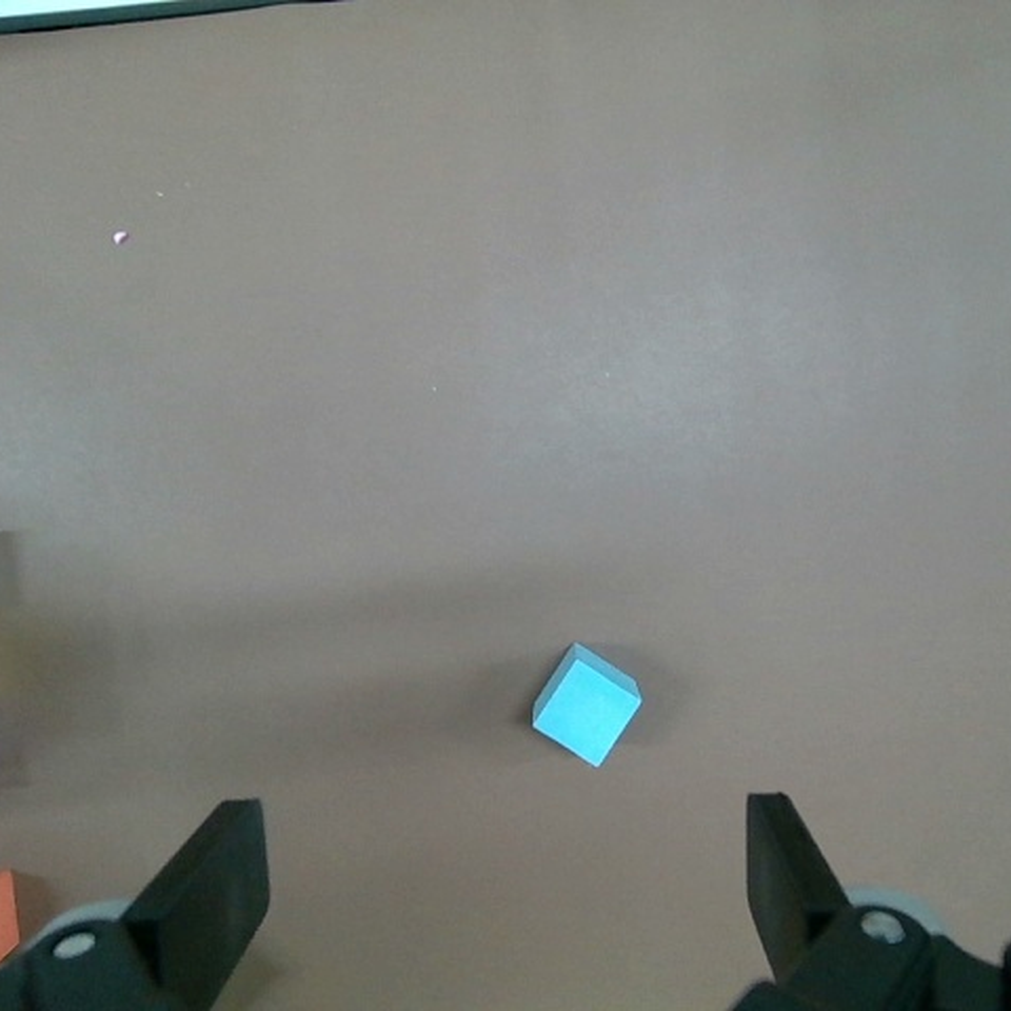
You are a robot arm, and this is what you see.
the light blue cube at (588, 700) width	65 mm
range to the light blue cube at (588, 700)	604 mm
